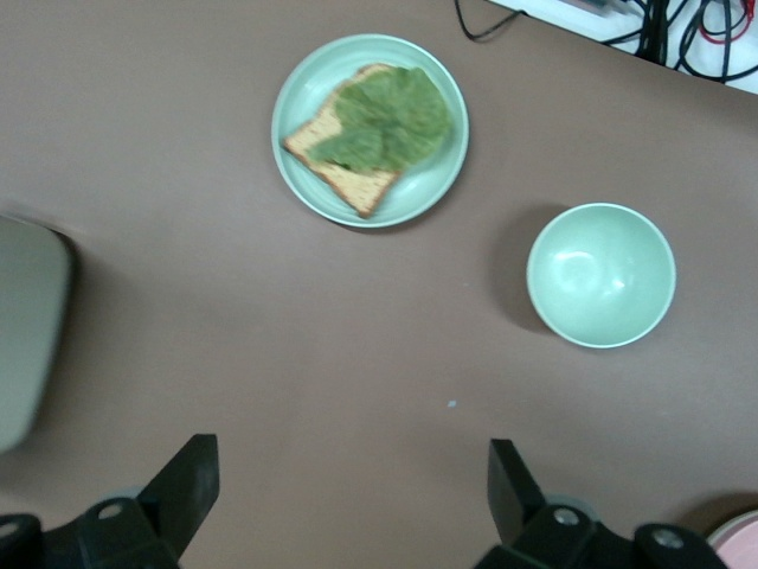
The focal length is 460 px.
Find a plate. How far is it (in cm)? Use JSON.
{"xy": [335, 62], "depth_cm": 48.1}
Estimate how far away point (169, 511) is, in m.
0.119
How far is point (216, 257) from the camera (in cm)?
49.5
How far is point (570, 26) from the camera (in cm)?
48.0
